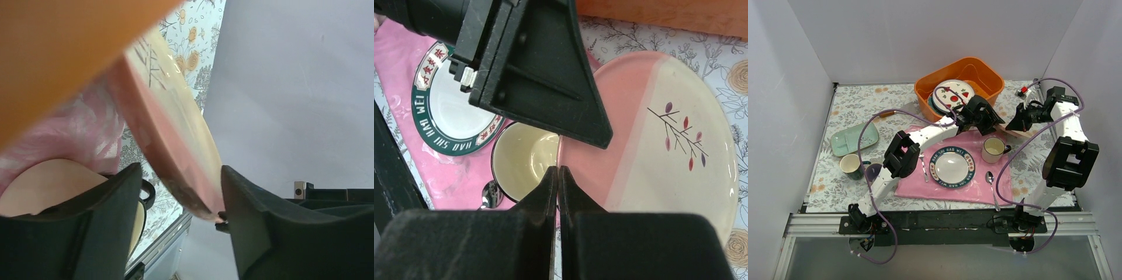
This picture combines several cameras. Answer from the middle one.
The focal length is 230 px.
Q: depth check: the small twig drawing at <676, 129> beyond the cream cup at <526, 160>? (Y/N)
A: N
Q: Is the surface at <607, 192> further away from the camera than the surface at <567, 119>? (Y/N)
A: Y
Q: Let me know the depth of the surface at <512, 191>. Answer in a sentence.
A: It's 23.8 centimetres away.
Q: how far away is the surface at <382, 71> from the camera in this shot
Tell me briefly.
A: Roughly 43.2 centimetres.
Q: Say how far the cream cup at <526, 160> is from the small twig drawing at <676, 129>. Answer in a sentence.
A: My estimate is 18.9 centimetres.
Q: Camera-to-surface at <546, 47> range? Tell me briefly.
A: Roughly 11.9 centimetres.
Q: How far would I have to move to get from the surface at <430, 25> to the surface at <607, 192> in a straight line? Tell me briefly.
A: Approximately 15.1 centimetres.
